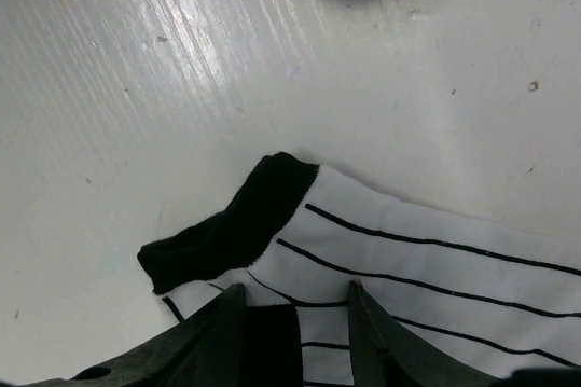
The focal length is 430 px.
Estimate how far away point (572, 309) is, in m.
0.144
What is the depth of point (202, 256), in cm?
14.5
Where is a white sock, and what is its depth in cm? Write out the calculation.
Location: (507, 299)
Edge pixels: (156, 286), (580, 249)
Span in the image = √((580 - 156)² + (286 - 249)²) = 426 px
Real span ≈ 14.6 cm
Depth = focal length × real span / span in the image = 430 × 14.6 / 426 = 14.7 cm
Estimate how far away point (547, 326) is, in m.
0.145
